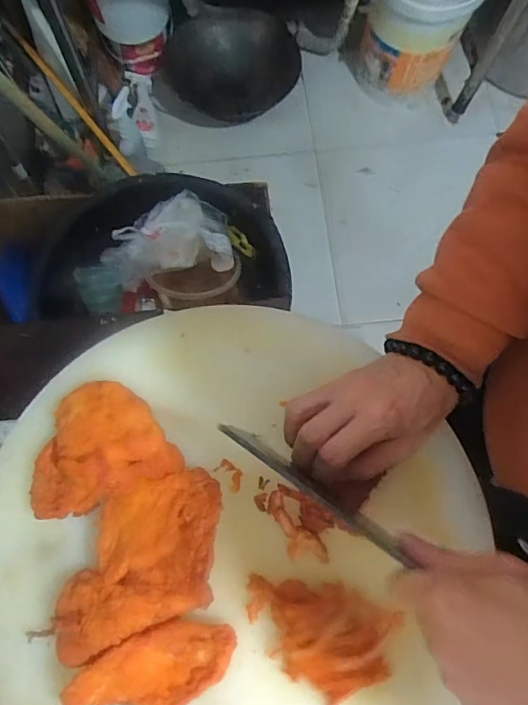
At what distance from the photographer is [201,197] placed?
0.835 m

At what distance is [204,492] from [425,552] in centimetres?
16.6

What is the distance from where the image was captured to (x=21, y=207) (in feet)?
2.812

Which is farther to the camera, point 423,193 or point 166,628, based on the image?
point 423,193

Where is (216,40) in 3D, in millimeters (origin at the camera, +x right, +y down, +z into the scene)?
(-158, -1005, 1555)

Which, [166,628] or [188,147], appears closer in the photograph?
[166,628]

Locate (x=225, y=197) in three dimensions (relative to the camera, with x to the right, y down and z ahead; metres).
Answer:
(-0.069, -0.272, 0.832)

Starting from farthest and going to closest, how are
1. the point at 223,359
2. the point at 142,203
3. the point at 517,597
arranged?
the point at 142,203, the point at 223,359, the point at 517,597

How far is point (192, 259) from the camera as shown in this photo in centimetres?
80.7

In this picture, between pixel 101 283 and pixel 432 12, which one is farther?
pixel 432 12

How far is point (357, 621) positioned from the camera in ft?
1.118

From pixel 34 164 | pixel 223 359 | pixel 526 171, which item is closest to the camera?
pixel 526 171

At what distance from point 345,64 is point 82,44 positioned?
849 millimetres

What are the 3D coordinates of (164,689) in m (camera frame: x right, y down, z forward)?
(-0.073, 0.247, 0.325)

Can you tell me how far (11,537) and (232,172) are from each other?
133.0 centimetres

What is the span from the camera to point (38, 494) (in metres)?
0.361

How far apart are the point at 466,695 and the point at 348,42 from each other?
176.3 centimetres

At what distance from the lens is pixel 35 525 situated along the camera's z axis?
362mm

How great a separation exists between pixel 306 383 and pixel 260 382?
0.040 meters

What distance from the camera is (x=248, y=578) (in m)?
0.358

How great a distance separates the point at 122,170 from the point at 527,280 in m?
1.382

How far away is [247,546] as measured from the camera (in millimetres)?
367

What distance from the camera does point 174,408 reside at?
15.65 inches
